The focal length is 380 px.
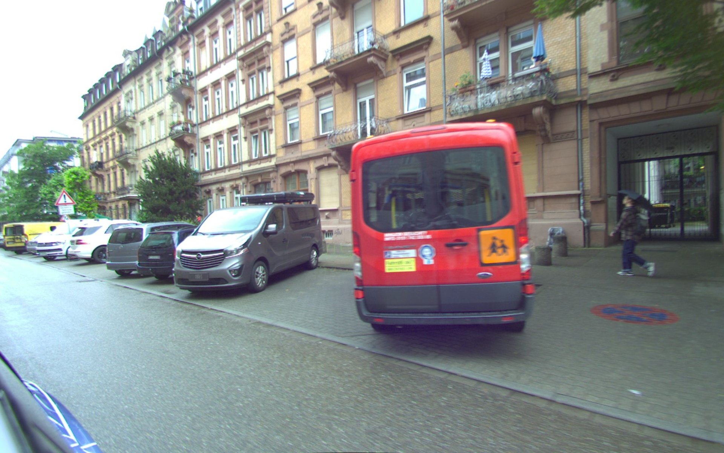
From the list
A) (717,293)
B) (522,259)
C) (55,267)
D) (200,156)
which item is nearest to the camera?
(522,259)

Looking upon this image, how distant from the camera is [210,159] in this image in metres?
27.6

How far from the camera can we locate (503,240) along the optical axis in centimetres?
386

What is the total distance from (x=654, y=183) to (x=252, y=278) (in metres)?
13.9

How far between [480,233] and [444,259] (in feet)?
1.48

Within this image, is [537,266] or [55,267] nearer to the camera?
[537,266]

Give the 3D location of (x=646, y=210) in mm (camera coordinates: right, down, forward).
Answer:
(5693, -273, 7397)

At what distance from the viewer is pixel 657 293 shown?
607 centimetres

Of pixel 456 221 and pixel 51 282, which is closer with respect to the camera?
pixel 456 221

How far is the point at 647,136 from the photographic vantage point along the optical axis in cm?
1365

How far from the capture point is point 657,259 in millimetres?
7248

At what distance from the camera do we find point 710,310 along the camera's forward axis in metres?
5.04

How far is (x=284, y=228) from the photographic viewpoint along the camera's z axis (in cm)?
958

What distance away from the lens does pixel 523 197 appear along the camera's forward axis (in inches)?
151

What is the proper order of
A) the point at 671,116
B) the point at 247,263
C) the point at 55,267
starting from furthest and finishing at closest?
the point at 55,267 → the point at 671,116 → the point at 247,263

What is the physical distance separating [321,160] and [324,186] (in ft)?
4.38

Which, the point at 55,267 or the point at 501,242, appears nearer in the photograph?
the point at 501,242

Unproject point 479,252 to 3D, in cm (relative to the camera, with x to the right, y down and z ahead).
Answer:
(126, 27, 387)

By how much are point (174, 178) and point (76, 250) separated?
10794mm

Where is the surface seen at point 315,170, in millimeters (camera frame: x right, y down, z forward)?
(-2185, -2834, 20145)

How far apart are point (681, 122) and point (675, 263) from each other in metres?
5.76

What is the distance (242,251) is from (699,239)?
47.6 feet

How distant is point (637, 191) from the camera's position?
7435mm
